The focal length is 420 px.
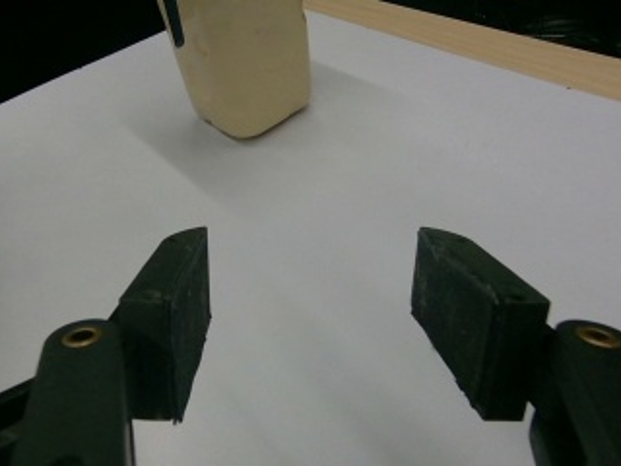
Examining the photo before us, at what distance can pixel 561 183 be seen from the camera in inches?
10.31

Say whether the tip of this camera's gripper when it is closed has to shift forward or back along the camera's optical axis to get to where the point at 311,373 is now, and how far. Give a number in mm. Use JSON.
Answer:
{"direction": "forward", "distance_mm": 83}

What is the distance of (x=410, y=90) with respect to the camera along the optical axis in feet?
1.14

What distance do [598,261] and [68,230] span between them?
0.32m

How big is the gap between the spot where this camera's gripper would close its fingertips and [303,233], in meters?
0.14

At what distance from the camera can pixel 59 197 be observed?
0.988ft

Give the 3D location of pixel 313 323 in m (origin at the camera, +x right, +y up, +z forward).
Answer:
(0.001, -0.046, 0.213)

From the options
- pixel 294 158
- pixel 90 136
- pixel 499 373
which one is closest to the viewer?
pixel 499 373

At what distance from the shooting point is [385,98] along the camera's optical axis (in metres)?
0.34

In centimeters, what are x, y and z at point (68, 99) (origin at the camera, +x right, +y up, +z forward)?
(-24.2, 13.4, 40.2)

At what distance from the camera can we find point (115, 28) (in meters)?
0.59

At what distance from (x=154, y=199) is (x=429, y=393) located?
0.21 metres

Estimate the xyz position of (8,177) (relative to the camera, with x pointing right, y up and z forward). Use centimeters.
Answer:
(-24.7, 4.5, 32.4)

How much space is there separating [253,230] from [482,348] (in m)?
0.20

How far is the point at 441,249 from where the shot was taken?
0.09m

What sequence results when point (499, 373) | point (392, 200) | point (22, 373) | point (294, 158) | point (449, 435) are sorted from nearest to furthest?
point (499, 373), point (449, 435), point (22, 373), point (392, 200), point (294, 158)

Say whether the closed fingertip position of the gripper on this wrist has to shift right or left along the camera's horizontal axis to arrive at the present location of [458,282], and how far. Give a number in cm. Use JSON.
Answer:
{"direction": "right", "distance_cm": 2.9}

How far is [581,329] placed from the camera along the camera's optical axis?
2.89 inches

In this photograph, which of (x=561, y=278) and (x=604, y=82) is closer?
(x=561, y=278)

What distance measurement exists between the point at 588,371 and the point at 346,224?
0.640 feet

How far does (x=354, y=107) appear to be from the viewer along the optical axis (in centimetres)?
33.9

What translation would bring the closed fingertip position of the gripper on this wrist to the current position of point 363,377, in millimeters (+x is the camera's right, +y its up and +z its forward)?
(24, -57, 80)

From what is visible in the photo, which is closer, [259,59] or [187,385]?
[187,385]

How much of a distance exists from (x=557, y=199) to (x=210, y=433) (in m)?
0.23

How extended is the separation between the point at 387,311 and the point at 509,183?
4.71 inches

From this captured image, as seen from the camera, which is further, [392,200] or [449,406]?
[392,200]

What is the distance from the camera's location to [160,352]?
71mm
